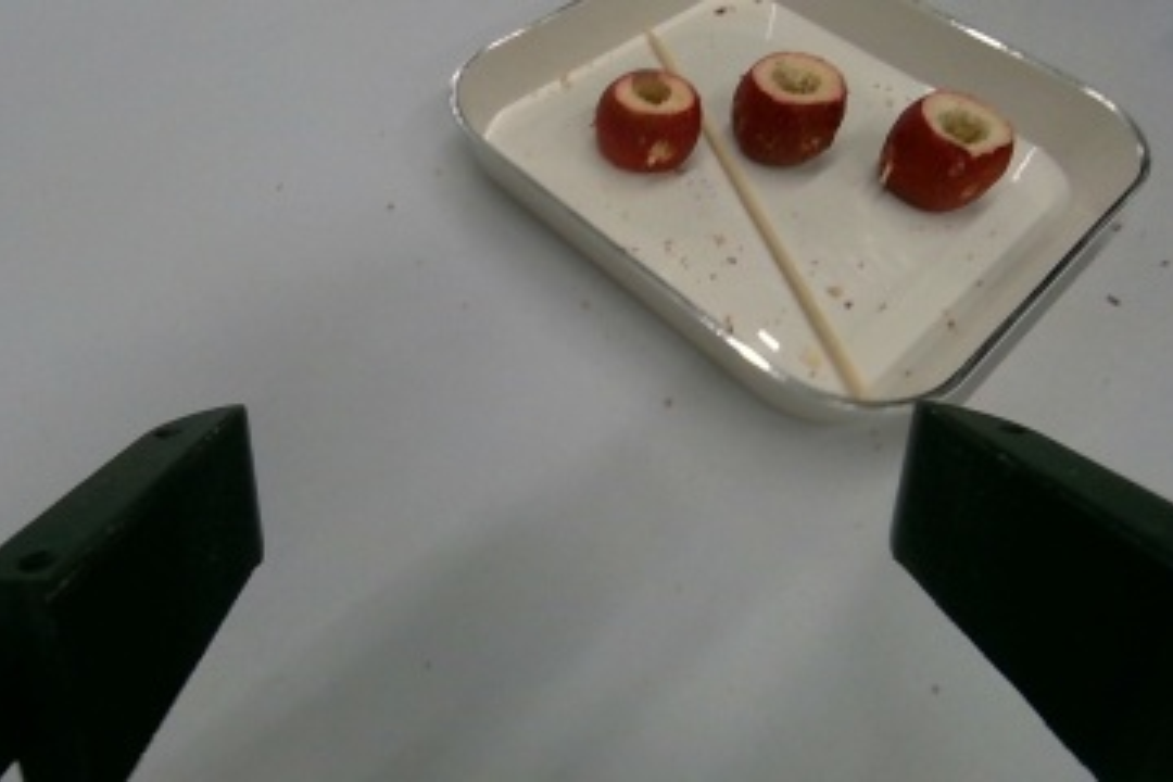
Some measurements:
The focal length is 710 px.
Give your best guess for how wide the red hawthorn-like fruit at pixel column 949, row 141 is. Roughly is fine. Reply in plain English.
About 3 cm, judging by the image.
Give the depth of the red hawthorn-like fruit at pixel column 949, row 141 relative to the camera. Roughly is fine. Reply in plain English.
Its depth is about 18 cm.
